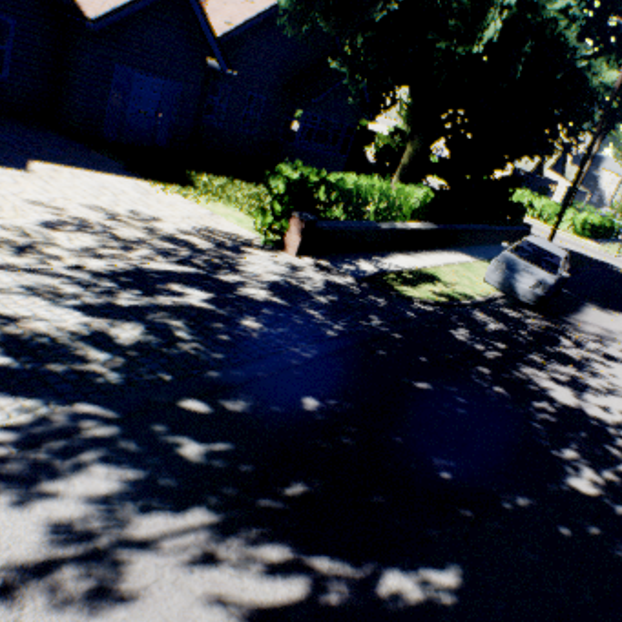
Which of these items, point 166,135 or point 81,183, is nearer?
point 81,183

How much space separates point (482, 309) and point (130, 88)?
12.7 metres

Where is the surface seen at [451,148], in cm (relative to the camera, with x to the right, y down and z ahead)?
(679, -779, 2713)

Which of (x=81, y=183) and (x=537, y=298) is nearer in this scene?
(x=81, y=183)

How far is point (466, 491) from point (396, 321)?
507cm

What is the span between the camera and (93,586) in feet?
14.2

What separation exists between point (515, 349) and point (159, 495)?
876cm

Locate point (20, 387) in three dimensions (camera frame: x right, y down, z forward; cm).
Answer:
(-275, 74, 622)

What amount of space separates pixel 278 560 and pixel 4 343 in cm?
388

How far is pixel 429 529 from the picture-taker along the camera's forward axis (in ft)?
18.9

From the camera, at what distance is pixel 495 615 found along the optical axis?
4.93 m

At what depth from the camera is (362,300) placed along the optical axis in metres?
11.9

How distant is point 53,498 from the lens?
197 inches

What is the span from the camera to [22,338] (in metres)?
7.00

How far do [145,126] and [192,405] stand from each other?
1548 cm

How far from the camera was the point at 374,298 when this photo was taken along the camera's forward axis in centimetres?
1224

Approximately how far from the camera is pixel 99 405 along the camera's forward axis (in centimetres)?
628

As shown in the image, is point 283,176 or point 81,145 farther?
point 81,145

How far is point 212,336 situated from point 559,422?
18.5 feet

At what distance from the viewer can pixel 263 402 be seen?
7200 millimetres

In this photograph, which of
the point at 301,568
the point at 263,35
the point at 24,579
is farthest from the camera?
the point at 263,35

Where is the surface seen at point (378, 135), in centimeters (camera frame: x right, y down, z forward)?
(386, -969, 3194)

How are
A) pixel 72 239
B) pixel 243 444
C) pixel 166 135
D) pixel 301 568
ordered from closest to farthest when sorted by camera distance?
pixel 301 568 → pixel 243 444 → pixel 72 239 → pixel 166 135
